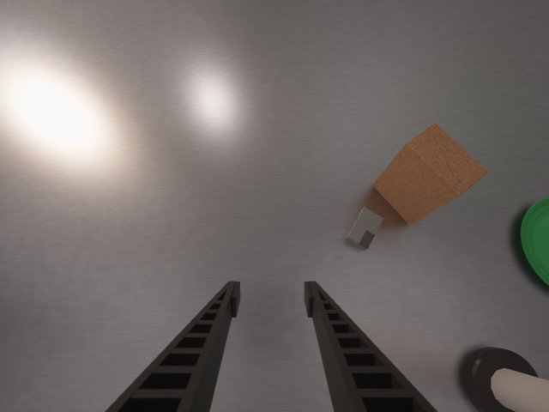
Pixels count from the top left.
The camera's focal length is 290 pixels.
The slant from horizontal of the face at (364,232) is 0°.
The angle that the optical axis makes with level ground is 71°.
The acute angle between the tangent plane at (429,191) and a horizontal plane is 90°.
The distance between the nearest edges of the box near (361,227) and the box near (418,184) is 0.032 meters.
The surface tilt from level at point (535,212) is 21°.
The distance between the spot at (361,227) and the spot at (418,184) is 0.100 meters.
